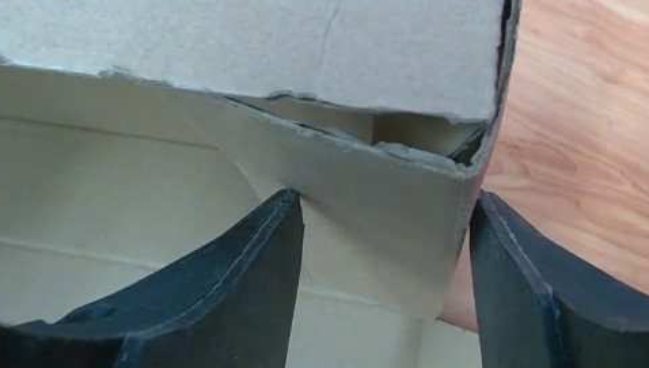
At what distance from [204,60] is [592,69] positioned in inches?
10.01

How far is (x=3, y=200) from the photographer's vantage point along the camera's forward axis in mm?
295

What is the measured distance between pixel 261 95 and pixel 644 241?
24.3 cm

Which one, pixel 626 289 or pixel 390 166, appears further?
pixel 390 166

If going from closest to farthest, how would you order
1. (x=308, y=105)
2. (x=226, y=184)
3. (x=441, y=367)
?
(x=308, y=105)
(x=441, y=367)
(x=226, y=184)

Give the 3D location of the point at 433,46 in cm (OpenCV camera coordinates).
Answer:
(1.8, -2.3, 9.5)

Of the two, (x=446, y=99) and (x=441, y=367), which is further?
(x=441, y=367)

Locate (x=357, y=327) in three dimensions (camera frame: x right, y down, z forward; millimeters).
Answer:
(16, 65, 270)

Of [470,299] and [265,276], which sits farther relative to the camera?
[470,299]

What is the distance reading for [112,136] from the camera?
0.978 feet

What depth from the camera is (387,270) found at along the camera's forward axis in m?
0.197

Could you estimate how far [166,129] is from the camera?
0.282m

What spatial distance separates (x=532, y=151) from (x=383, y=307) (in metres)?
0.107

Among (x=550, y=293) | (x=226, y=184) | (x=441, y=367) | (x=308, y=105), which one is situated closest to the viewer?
(x=550, y=293)

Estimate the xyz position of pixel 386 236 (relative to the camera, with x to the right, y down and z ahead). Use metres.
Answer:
(0.017, 0.014, 0.156)

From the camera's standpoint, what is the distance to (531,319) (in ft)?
0.263

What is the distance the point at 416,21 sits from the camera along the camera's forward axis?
9.6cm

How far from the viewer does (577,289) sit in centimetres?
8.2

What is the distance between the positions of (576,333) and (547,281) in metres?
0.023

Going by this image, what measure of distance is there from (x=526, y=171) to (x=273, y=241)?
19.8cm

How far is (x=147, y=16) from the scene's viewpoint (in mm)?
103

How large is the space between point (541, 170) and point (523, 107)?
34mm

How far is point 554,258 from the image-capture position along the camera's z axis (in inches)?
3.78
